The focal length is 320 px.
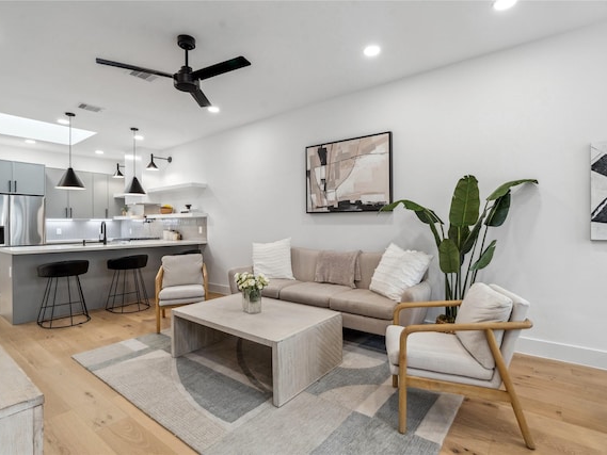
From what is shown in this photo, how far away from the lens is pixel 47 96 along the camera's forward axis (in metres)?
4.01

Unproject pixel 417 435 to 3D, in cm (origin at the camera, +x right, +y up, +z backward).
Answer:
(68, -123, -189)

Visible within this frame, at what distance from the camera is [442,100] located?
341 centimetres

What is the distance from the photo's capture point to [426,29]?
2732 mm

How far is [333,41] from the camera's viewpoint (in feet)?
9.55

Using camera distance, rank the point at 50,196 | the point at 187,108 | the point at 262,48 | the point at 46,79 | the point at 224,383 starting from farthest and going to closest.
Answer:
the point at 50,196, the point at 187,108, the point at 46,79, the point at 262,48, the point at 224,383

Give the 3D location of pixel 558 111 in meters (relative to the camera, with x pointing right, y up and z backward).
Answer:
(2.25, 1.03, -2.81)

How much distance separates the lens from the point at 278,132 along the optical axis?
4.83 metres

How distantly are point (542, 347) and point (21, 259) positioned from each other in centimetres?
590

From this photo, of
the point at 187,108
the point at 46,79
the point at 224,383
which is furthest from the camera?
the point at 187,108

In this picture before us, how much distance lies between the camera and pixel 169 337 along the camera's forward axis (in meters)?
3.55

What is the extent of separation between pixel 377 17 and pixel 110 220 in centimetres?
740

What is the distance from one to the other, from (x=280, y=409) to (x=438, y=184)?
105 inches

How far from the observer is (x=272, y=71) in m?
3.48

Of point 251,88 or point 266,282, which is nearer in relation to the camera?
point 266,282

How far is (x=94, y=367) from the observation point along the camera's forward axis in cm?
282

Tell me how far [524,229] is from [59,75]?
4970mm

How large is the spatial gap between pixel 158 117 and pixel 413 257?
4128 millimetres

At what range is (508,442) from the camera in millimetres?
1827

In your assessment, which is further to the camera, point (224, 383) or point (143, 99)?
point (143, 99)

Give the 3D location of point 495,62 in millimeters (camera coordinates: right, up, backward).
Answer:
(1865, 1604, -3094)

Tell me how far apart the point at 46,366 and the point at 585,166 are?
497cm

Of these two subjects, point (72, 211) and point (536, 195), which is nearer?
point (536, 195)
